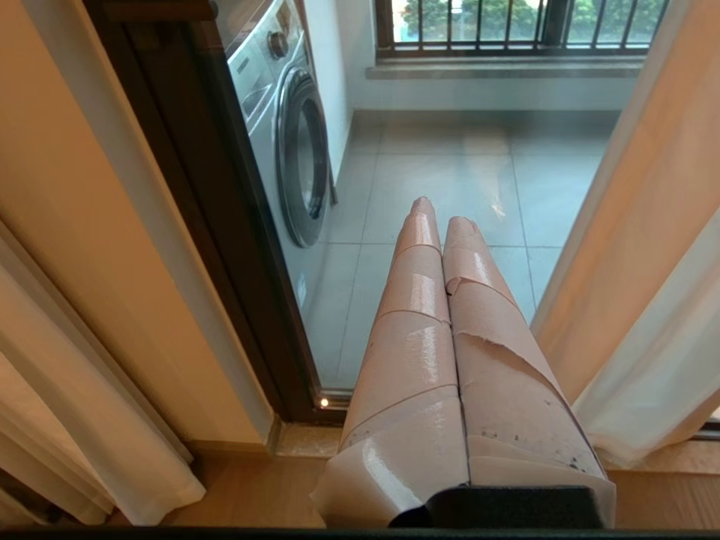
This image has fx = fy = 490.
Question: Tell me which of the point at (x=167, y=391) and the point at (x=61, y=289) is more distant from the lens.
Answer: The point at (x=167, y=391)

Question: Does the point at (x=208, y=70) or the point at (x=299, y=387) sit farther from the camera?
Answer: The point at (x=299, y=387)

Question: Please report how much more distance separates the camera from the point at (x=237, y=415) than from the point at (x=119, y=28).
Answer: 49.6 centimeters

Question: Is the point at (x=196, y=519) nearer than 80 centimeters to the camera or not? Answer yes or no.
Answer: No

